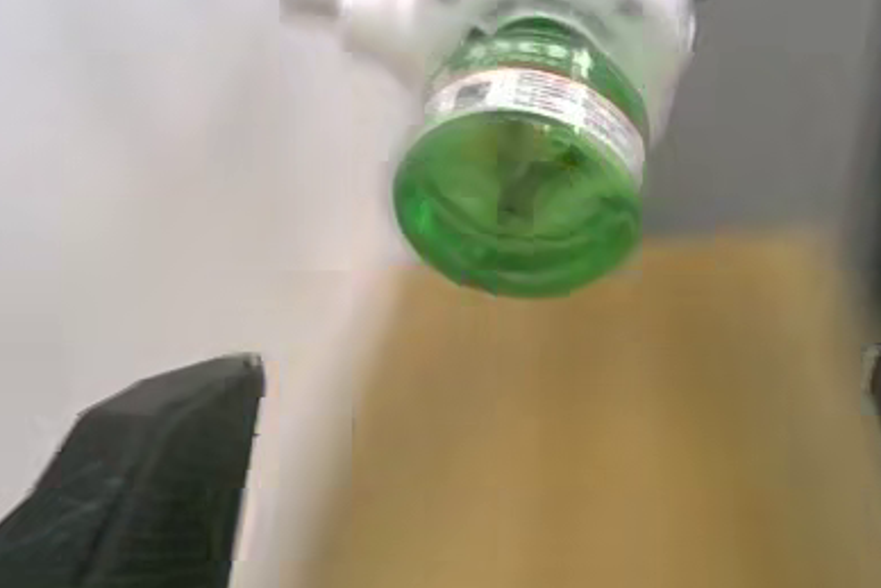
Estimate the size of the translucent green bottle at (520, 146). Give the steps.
Actual size: about 4.7 cm
Edge pixels: (510, 293), (530, 19)
Size in the image = sqrt((530 - 510)^2 + (293 - 19)^2) = 275 px
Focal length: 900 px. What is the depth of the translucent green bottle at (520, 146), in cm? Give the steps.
Distance from the camera = focal length * actual size / size in the image = 900 * 4.7 / 275 = 15.4 cm
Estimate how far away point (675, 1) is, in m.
0.159
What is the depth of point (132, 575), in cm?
6.6
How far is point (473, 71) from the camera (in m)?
0.144
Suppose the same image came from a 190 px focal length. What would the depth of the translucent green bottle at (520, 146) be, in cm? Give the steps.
Distance from the camera = focal length * actual size / size in the image = 190 * 4.7 / 275 = 3.2 cm
